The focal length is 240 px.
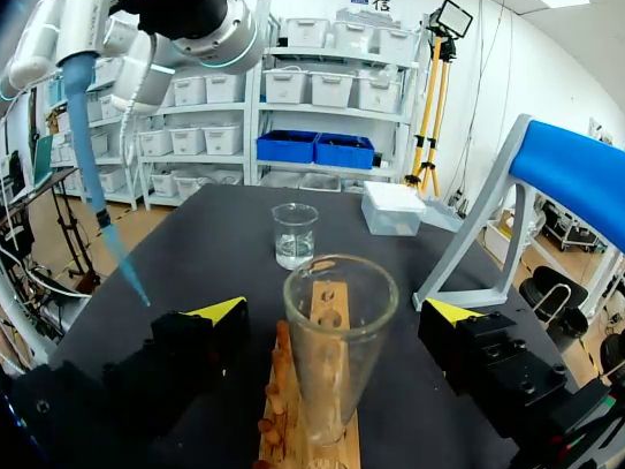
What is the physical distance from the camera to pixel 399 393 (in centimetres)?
19.5

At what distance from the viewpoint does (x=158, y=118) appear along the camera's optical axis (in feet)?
6.49

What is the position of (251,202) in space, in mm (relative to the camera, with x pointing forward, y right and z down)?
(563, -146, -75)

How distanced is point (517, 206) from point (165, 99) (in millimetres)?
2296

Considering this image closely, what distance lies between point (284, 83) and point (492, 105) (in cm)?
211.1

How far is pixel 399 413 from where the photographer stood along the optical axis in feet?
0.58

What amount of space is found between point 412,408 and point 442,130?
2.44 meters

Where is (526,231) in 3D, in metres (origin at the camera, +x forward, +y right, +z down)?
(0.223, 0.273, 0.002)

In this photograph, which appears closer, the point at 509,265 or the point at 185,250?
the point at 509,265

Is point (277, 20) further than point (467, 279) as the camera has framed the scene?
Yes

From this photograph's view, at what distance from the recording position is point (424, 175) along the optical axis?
1.81m

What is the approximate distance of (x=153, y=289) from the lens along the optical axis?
0.29m

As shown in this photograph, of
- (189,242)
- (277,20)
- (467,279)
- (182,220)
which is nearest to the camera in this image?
(467,279)

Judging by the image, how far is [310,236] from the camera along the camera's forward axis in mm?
343

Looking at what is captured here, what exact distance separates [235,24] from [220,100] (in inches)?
67.00

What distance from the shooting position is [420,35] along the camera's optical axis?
1.14 m

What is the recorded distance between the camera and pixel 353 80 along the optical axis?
55.18 inches

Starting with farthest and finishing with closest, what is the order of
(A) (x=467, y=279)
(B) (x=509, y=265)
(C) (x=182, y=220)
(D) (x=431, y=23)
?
(D) (x=431, y=23) > (C) (x=182, y=220) > (A) (x=467, y=279) > (B) (x=509, y=265)

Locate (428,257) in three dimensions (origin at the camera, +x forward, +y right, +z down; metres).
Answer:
(0.399, 0.206, 0.044)

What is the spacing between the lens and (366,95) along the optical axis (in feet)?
4.57

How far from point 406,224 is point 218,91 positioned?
1.75 m

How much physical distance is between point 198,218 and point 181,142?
1658 mm

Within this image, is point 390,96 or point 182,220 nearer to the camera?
point 182,220
